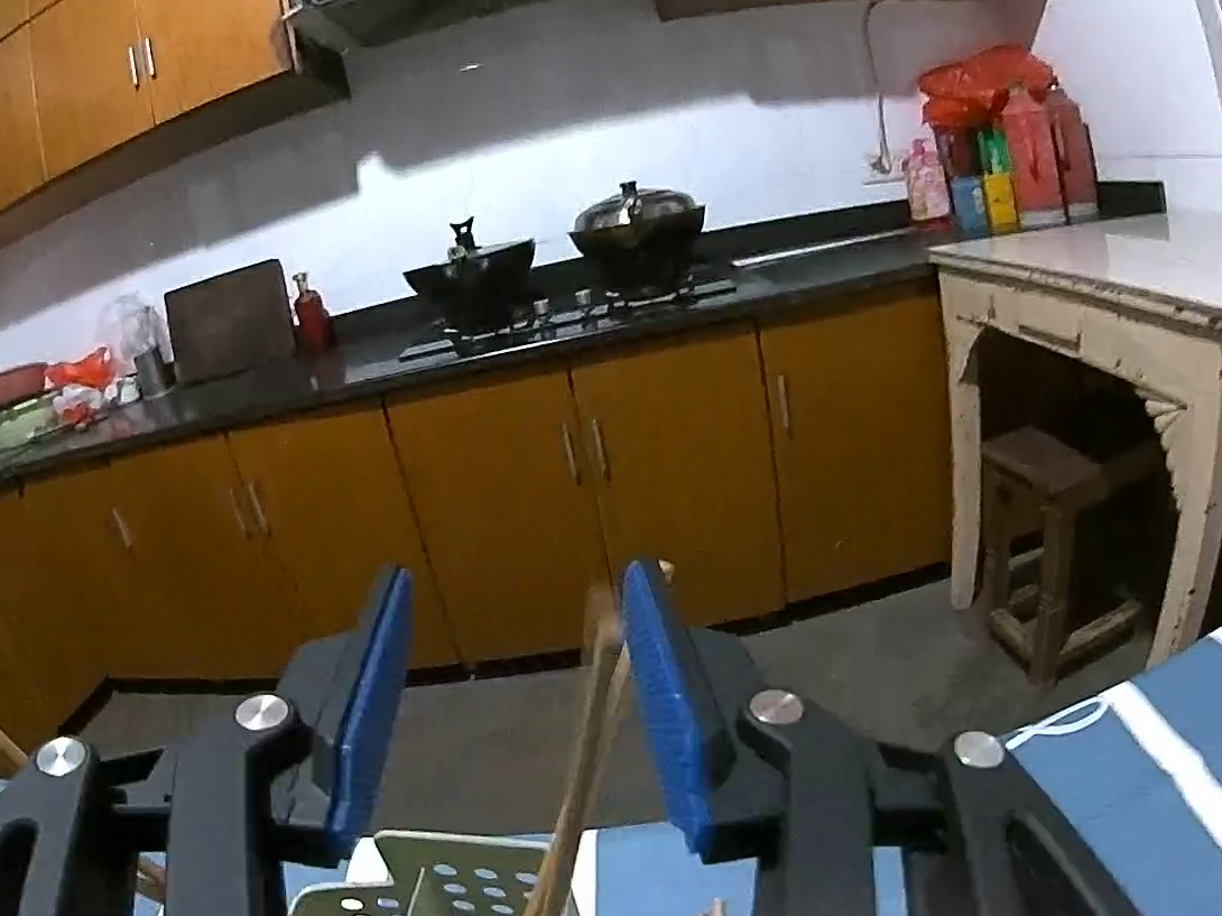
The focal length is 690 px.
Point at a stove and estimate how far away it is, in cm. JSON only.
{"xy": [580, 316], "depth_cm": 144.8}
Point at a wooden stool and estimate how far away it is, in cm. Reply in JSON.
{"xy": [1028, 462], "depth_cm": 99.8}
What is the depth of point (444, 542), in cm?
148.4
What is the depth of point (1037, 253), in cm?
92.3
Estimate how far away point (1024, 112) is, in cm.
128.1
